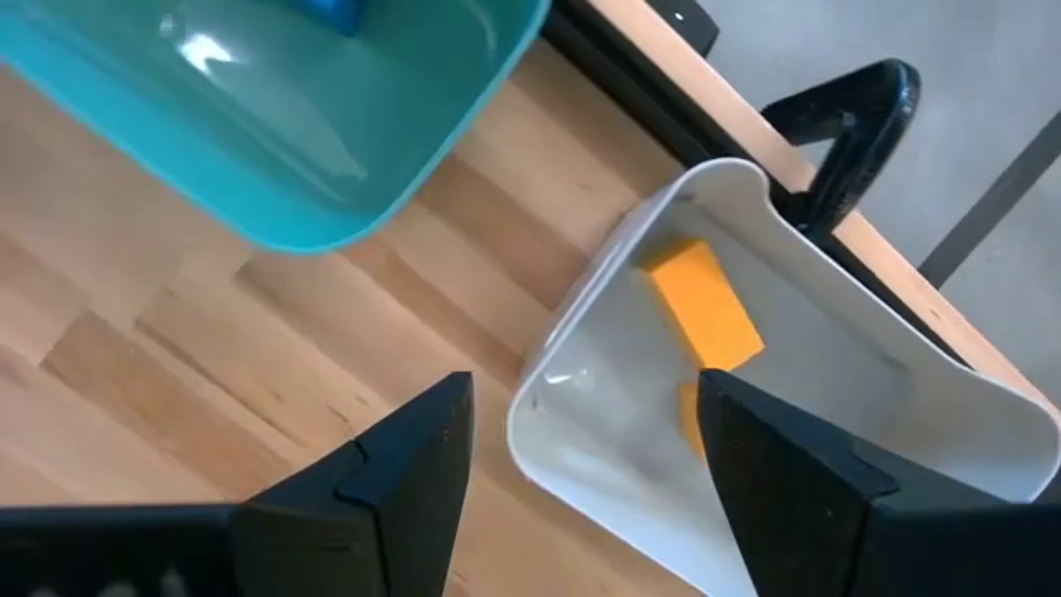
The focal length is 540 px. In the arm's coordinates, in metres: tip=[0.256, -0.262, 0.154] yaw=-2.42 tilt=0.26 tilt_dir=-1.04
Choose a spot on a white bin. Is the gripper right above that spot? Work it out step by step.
White bin: at (849, 364)
Spot straight below the gripper: (558, 325)
Gap right in the image ≈ 0.163 m
Gap up in the image ≈ -0.034 m
Image right, in the arm's axes = (cos(yaw), sin(yaw)) = (cos(-2.42), sin(-2.42)) = (-0.751, -0.661)
Image up, in the arm's axes = (-sin(yaw), cos(yaw)) = (0.661, -0.751)
Move = gap right × image right + gap up × image up = 0.163 × (-0.751, -0.661) + (-0.034) × (0.661, -0.751) = (-0.145, -0.082) m
New position = tip + move = (0.256, -0.262) + (-0.145, -0.082) = (0.111, -0.344) m
Length of the move = √((-0.145)² + (-0.082)²) = 0.167 m
Lined up (within 0.02 m)? 0.167 ≥ 0.02, so no
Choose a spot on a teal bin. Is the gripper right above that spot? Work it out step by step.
Teal bin: at (295, 121)
Spot straight below the gripper: (558, 325)
Gap right in the image ≈ -0.117 m
Gap up in the image ≈ 0.087 m
Image right, in the arm's axes = (cos(yaw), sin(yaw)) = (cos(-2.42), sin(-2.42)) = (-0.751, -0.661)
Image up, in the arm's axes = (-sin(yaw), cos(yaw)) = (0.661, -0.751)
Move = gap right × image right + gap up × image up = -0.117 × (-0.751, -0.661) + 0.087 × (0.661, -0.751) = (0.145, 0.012) m
New position = tip + move = (0.256, -0.262) + (0.145, 0.012) = (0.401, -0.250) m
Length of the move = √(0.145² + 0.012²) = 0.145 m
Lined up (within 0.02 m)? 0.145 ≥ 0.02, so no
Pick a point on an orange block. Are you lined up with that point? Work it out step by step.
Orange block: at (698, 297)
Spot straight below the gripper: (558, 325)
Gap right in the image ≈ 0.068 m
Gap up in the image ≈ 0.006 m
Image right, in the arm's axes = (cos(yaw), sin(yaw)) = (cos(-2.42), sin(-2.42)) = (-0.751, -0.661)
Image up, in the arm's axes = (-sin(yaw), cos(yaw)) = (0.661, -0.751)
Move = gap right × image right + gap up × image up = 0.068 × (-0.751, -0.661) + 0.006 × (0.661, -0.751) = (-0.047, -0.049) m
New position = tip + move = (0.256, -0.262) + (-0.047, -0.049) = (0.209, -0.311) m
Length of the move = √((-0.047)² + (-0.049)²) = 0.068 m
Lined up (within 0.02 m)? 0.068 ≥ 0.02, so no
